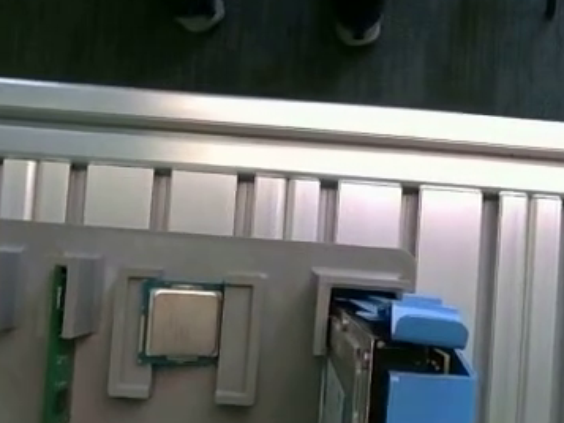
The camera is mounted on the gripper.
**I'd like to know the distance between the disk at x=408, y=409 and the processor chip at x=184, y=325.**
15.9 cm.

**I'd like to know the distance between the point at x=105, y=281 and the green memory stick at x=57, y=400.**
5.4 cm.

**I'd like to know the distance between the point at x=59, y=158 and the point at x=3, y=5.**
97.2 cm.

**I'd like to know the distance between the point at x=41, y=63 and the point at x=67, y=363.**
95.4 cm.

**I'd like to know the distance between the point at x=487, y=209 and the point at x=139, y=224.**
16.6 cm.

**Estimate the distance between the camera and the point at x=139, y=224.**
29.7 cm.

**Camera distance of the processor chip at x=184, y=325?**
27.8 cm.

